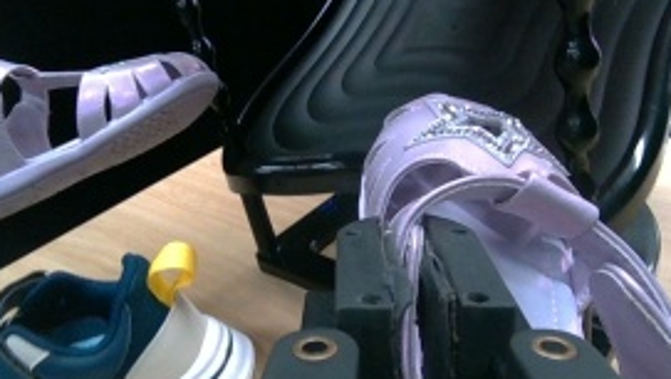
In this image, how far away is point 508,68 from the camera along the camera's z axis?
31.0 centimetres

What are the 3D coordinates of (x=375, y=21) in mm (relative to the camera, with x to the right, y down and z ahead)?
(30, -124, 406)

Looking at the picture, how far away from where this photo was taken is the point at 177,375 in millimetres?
290

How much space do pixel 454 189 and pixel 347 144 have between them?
20.5 cm

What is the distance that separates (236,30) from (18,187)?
3.873ft

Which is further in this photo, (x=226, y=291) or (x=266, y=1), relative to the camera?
(x=266, y=1)

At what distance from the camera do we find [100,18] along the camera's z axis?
1169 mm

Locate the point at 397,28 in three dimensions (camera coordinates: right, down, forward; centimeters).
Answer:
(4.4, -11.4, 38.9)

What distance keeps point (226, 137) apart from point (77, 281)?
5.41 inches

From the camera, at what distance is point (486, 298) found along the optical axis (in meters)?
0.078

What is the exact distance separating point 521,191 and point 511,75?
0.651 ft

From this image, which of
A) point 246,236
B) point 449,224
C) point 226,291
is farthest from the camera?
point 246,236

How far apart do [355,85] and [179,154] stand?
1034mm

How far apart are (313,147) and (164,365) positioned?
158 millimetres

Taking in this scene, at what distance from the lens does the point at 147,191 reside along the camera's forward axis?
2.047ft

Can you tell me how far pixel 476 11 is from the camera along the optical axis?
1.165ft

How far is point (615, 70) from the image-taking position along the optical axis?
26.9 centimetres

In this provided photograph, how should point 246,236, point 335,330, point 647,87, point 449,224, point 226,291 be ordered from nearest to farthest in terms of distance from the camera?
point 335,330 < point 449,224 < point 647,87 < point 226,291 < point 246,236

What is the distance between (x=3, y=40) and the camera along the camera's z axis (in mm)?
1056

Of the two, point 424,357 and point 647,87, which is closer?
point 424,357

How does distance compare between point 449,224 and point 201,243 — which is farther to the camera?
point 201,243

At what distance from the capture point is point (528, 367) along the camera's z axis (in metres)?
0.065

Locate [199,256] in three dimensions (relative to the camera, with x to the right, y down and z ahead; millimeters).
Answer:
(-120, 60, 476)
